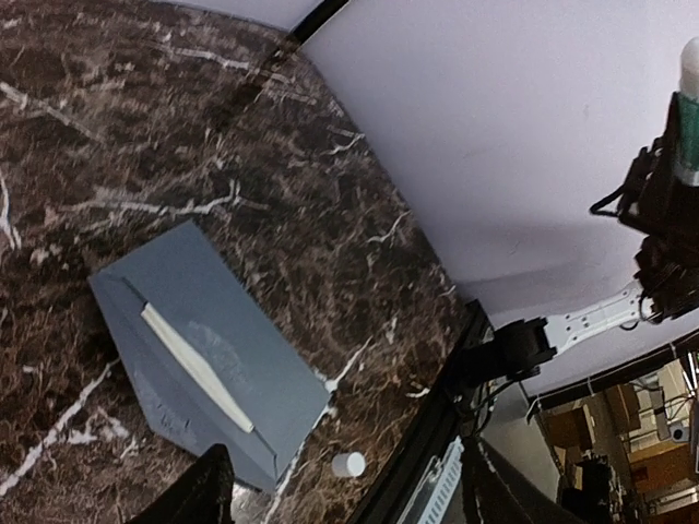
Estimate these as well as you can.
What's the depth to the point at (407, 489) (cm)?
The point at (407, 489) sits about 37.1 cm away.
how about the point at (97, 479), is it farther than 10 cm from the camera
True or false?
True
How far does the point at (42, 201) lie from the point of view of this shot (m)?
Somewhere near 0.225 m.
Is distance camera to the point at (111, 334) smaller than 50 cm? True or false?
True
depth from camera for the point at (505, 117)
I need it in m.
Estimated at 0.630 m.
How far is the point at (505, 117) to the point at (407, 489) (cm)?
My estimate is 64.1 cm.
